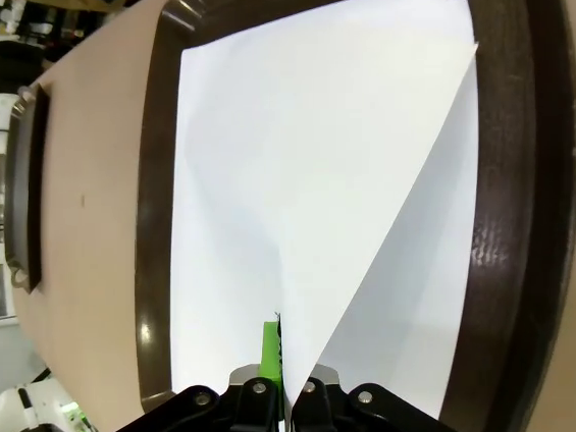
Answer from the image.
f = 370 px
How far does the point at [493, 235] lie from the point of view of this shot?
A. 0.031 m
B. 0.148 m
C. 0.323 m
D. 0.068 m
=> B
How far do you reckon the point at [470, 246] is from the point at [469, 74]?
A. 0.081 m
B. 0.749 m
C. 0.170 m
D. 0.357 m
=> A
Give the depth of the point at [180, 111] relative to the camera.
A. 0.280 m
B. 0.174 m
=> A
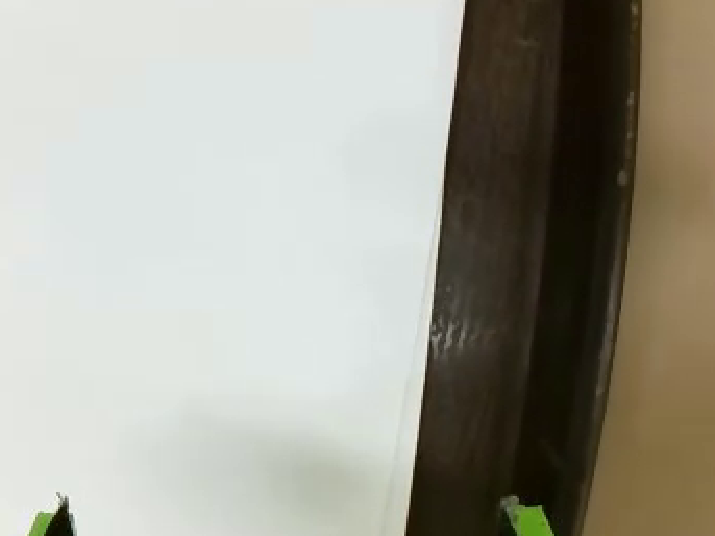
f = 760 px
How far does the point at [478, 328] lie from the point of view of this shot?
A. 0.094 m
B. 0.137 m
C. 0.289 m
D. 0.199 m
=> D
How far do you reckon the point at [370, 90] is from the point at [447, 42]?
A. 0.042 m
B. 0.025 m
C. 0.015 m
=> B
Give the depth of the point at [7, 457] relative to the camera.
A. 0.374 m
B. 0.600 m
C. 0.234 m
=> C
